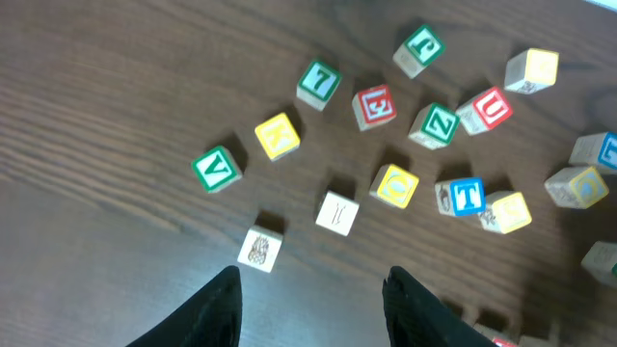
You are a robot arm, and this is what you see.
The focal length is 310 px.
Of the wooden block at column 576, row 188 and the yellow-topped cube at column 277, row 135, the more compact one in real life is the yellow-topped cube.
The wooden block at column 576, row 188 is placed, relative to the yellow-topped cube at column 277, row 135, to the right in this shot.
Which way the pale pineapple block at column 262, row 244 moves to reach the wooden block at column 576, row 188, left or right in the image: right.
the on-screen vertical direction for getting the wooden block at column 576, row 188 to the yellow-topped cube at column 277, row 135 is up
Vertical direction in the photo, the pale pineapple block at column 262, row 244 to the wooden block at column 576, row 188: up.
